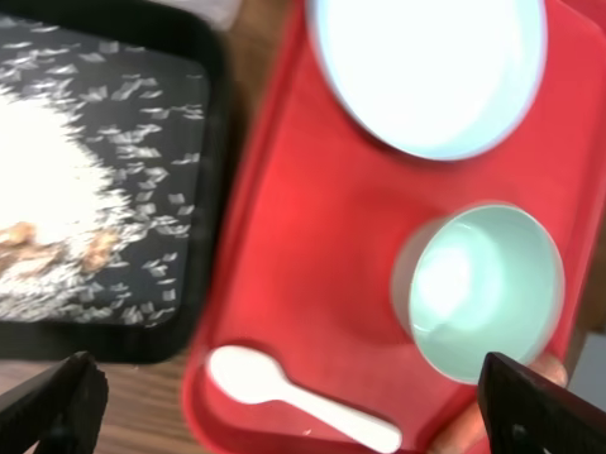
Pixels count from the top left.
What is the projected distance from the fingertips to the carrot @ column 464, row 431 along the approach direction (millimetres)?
137 millimetres

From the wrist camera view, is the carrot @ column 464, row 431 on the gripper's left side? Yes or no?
no

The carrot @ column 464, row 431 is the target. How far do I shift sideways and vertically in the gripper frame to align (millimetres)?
130 millimetres to the right, 199 millimetres down

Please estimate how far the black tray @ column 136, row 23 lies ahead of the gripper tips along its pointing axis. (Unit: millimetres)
175 millimetres

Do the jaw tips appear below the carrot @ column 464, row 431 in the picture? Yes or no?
no

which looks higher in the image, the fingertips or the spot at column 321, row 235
the spot at column 321, row 235

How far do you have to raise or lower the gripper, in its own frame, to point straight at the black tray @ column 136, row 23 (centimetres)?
7.5 centimetres up

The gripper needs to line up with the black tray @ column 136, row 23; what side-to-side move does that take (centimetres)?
8.4 centimetres to the left

